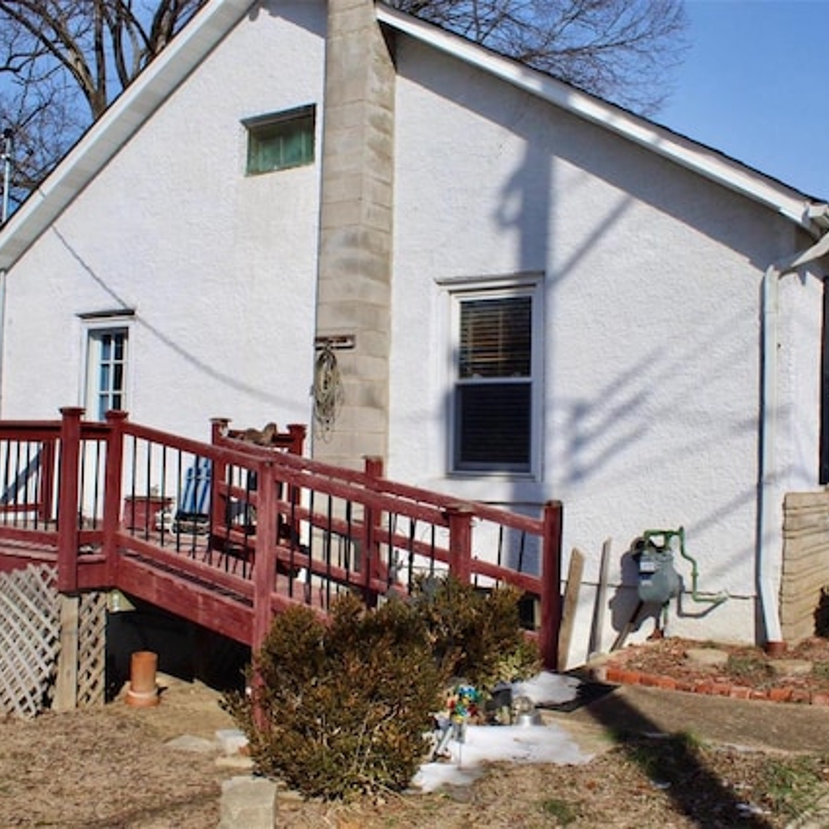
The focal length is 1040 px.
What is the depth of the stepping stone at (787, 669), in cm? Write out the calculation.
Edges: (767, 665), (813, 665)
True size ≈ 30.7 cm
Size in the image = 813 - 767 = 46 px
Distance from the camera = focal length * true size / size in the image = 1040 * 30.7 / 46 = 694.1 cm
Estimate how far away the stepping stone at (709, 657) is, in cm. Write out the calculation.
Edges: (685, 656), (728, 657)
True size ≈ 29.6 cm
Size in the image = sqrt((728 - 685)^2 + (657 - 656)^2) = 43 px
Distance from the camera = focal length * true size / size in the image = 1040 * 29.6 / 43 = 715.9 cm
